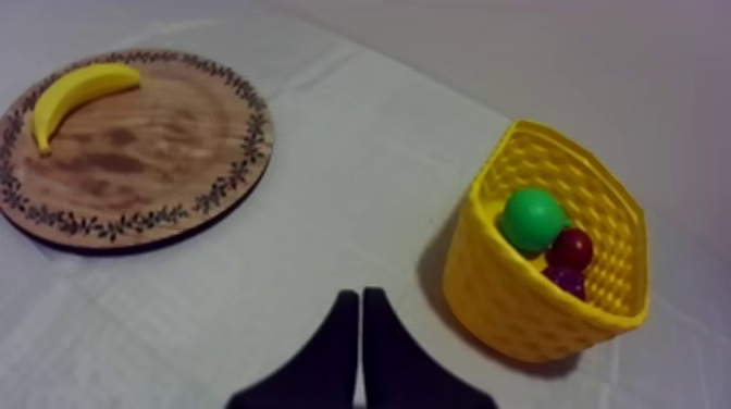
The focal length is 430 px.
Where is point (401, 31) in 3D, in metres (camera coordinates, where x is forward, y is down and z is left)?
(0.622, -0.275, -0.038)

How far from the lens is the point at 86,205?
0.292 meters

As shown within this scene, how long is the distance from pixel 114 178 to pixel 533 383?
1.339ft

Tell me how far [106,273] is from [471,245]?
271 mm

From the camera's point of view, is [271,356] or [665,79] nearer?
[271,356]

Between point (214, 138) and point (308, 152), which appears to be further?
point (308, 152)

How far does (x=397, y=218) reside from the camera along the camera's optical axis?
1.338 feet

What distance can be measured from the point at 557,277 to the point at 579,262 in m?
0.063

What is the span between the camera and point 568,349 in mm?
294

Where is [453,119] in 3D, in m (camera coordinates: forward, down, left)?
(0.572, -0.121, -0.104)

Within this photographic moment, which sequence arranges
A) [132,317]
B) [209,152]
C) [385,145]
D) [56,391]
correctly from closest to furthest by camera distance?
[56,391] → [132,317] → [209,152] → [385,145]

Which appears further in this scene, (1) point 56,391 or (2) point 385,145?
(2) point 385,145

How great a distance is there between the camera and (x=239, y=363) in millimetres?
263

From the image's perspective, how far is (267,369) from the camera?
0.877 ft

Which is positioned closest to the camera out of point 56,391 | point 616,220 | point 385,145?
point 56,391

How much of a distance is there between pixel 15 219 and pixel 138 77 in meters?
0.219

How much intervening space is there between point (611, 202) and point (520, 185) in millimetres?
107

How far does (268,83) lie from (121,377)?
14.91 inches

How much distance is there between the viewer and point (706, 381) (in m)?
0.385

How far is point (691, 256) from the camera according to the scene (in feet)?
1.865

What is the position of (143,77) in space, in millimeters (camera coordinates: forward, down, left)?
(424, -151, 275)

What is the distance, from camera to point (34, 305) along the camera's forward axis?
0.742ft

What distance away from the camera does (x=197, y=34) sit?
1.728 ft
